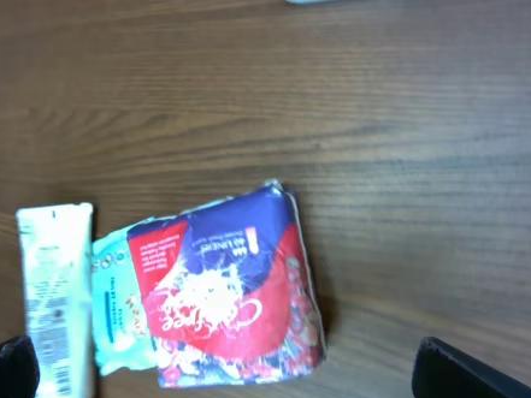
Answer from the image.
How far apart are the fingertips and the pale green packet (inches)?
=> That's about 9.8 in.
